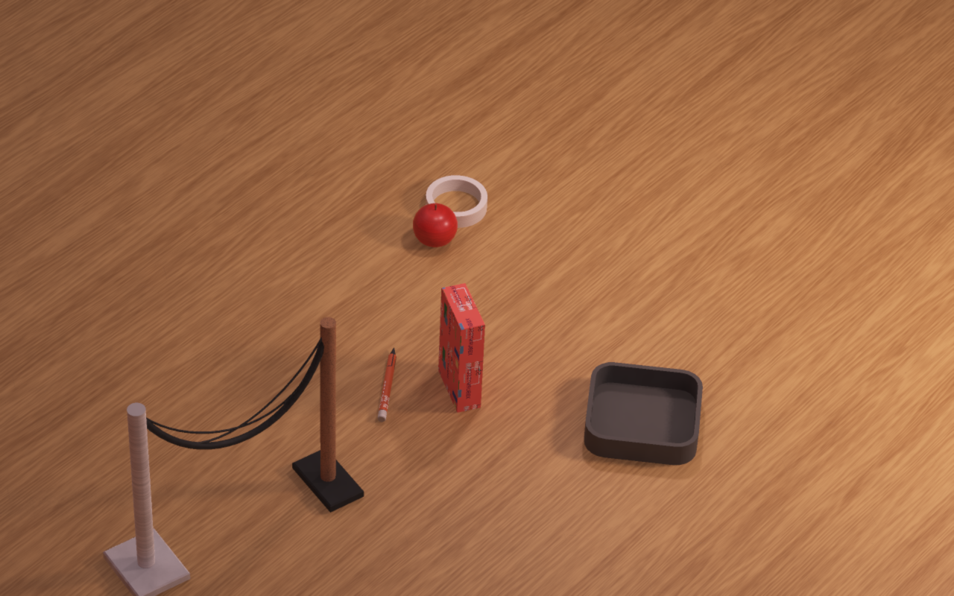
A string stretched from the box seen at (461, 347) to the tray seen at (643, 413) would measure 0.30 metres.
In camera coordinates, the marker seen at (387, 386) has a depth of 4.18 metres.
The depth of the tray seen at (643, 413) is 4.18 metres.
